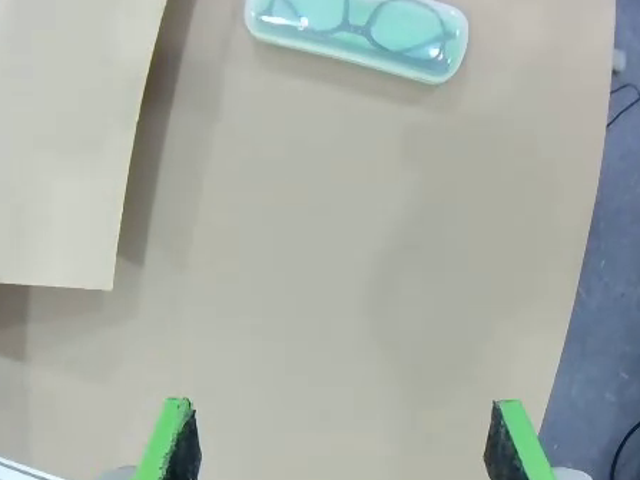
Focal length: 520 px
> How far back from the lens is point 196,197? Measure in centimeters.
Estimated at 38.6 cm.
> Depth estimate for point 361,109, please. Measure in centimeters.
I'd estimate 37.7 cm.
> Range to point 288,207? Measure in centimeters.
38.4 cm.
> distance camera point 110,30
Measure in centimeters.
It's 32.5 cm away.
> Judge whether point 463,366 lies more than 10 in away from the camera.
Yes.
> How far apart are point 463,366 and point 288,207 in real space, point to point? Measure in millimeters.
Roughly 184 mm.
